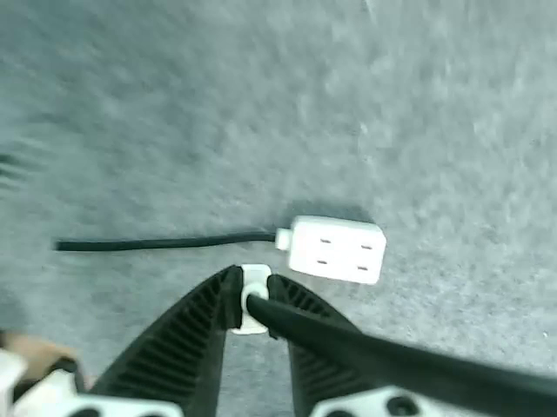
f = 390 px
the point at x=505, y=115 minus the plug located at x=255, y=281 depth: 8.8 cm
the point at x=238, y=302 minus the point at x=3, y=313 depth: -12.8 cm
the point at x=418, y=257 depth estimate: 22.9 cm
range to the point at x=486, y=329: 23.6 cm
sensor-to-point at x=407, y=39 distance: 20.9 cm
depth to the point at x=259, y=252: 23.2 cm
